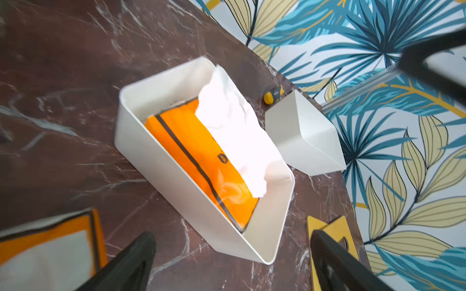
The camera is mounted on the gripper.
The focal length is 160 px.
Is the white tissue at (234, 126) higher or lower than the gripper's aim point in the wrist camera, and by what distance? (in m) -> 0.02 metres up
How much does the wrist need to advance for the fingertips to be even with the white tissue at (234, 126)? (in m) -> 0.12 metres
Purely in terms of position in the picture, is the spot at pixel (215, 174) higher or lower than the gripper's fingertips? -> higher
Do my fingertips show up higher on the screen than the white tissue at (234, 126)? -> no
